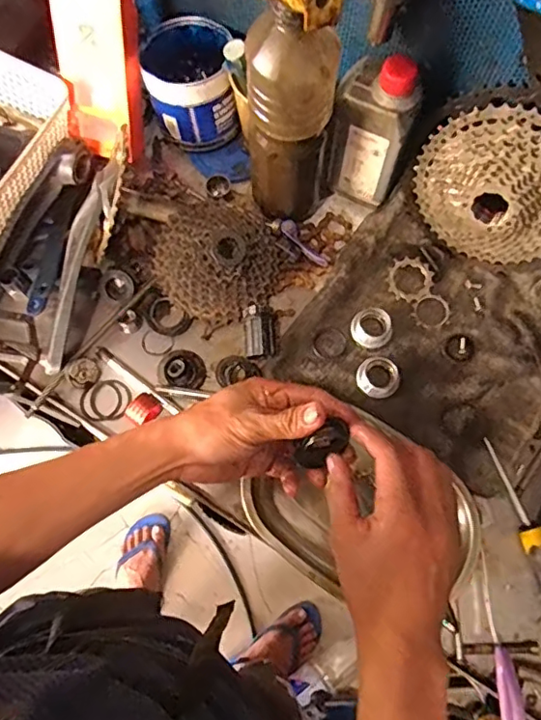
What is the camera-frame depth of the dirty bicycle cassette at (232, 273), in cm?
58.9
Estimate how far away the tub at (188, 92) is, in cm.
62.4
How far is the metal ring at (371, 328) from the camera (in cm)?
59.2
